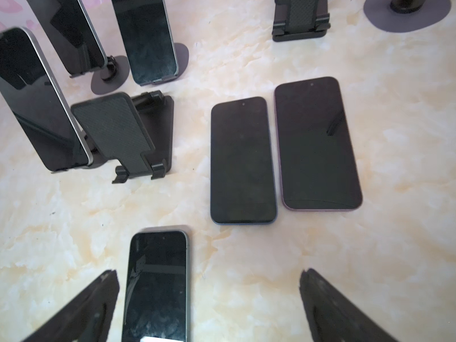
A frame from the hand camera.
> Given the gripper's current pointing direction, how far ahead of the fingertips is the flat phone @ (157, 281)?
7.1 centimetres
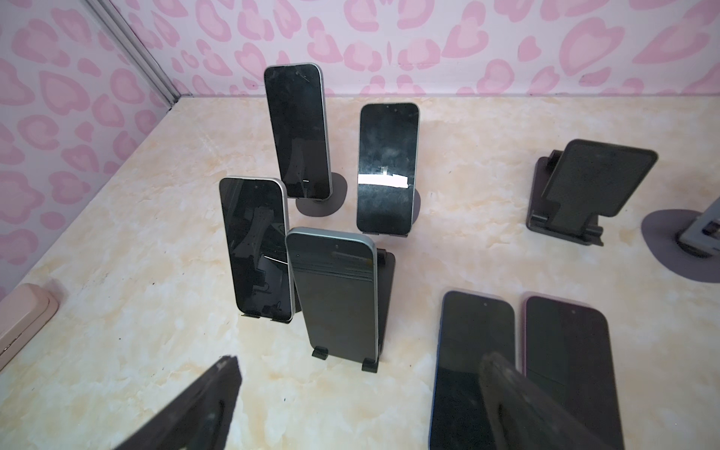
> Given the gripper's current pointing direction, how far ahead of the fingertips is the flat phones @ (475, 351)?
11.0 centimetres
